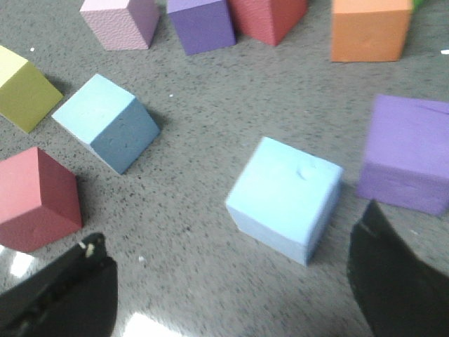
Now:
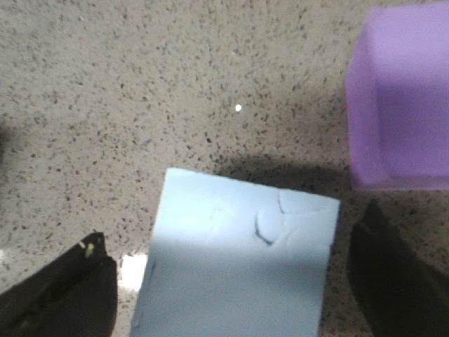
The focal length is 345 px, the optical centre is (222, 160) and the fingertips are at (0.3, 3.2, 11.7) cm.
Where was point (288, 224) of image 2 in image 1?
[314, 172]
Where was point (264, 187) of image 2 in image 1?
[307, 154]
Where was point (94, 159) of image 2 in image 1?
[211, 145]
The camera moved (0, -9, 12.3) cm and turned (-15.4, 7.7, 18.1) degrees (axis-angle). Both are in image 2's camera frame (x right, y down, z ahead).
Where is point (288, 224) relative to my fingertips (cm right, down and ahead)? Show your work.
Match in image 1: (314, 172)
Lens distortion: small
With the camera's turn undone = (314, 172) rotated by (15.4, -7.7, -18.1) degrees = (253, 57)
Disparity in y = 57 − 224 = -167 px
Pixels from centre = 57 − 160 = -103 px
Depth = (focal length × move down − pixels from centre × move ahead) ÷ disparity = (345 × (-9) − (-103) × 12.3) ÷ (-167) = (-3105 − (-1266.9)) ÷ (-167) = -1838.1 ÷ (-167) = 11.0 cm
Right of the camera = (x − centre x) × depth ÷ focal length = (288 − 222) × 11.0 ÷ 345 = 2.1 cm
Down from the camera = (y − centre y) × depth ÷ focal length = (224 − 160) × 11.0 ÷ 345 = 2.0 cm
Offset = (right, down, depth) − fingertips = (2.1, 2.0, 11.0) − (0.3, 3.2, 11.7) = (1.8, -1.2, -0.7) cm
Between the fingers? maybe
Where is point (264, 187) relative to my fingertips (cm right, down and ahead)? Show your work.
Match in image 1: (307, 154)
Lens distortion: small
With the camera's turn undone = (307, 154) rotated by (15.4, -7.7, -18.1) degrees = (242, 41)
Disparity in y = 41 − 187 = -146 px
Pixels from centre = 41 − 160 = -119 px
Depth = (focal length × move down − pixels from centre × move ahead) ÷ disparity = (345 × (-9) − (-119) × 12.3) ÷ (-146) = (-3105 − (-1463.7)) ÷ (-146) = -1641.3 ÷ (-146) = 11.2 cm
Right of the camera = (x − centre x) × depth ÷ focal length = (264 − 222) × 11.2 ÷ 345 = 1.4 cm
Down from the camera = (y − centre y) × depth ÷ focal length = (187 − 160) × 11.2 ÷ 345 = 0.9 cm
Offset = (right, down, depth) − fingertips = (1.4, 0.9, 11.2) − (0.3, 3.2, 11.7) = (1.1, -2.3, -0.5) cm
Between the fingers? no
